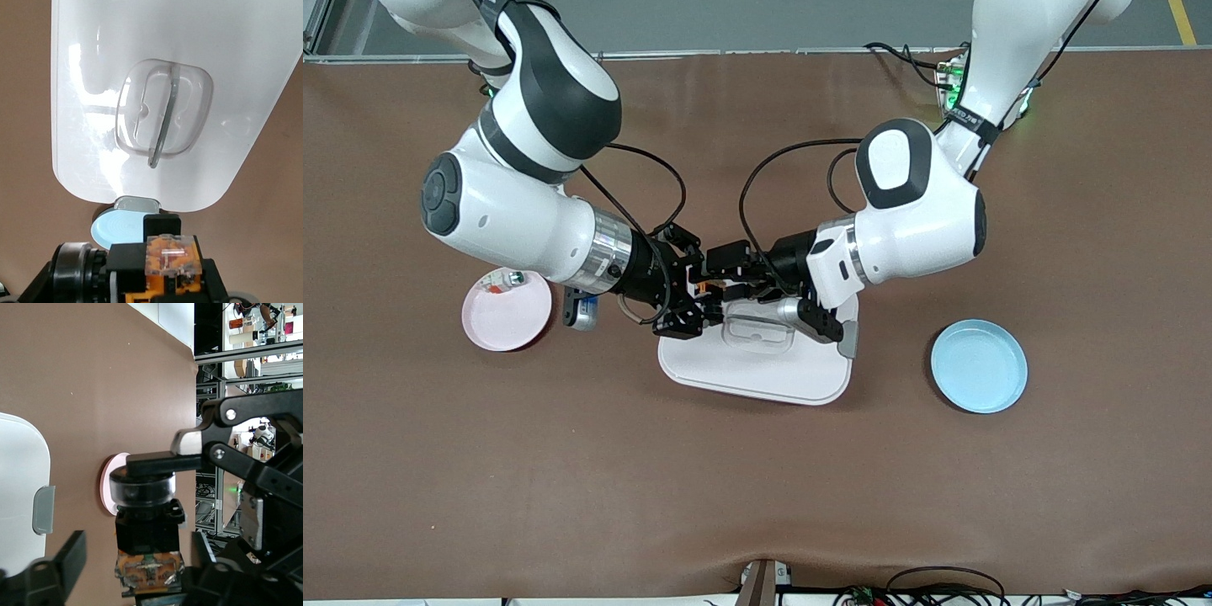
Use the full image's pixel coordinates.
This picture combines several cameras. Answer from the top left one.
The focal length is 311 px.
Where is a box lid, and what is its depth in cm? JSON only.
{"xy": [99, 60], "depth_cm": 29.4}
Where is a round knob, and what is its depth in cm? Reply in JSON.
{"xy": [166, 117], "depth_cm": 30.1}
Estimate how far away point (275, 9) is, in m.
0.264
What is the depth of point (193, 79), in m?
0.309
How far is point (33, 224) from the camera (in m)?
0.721
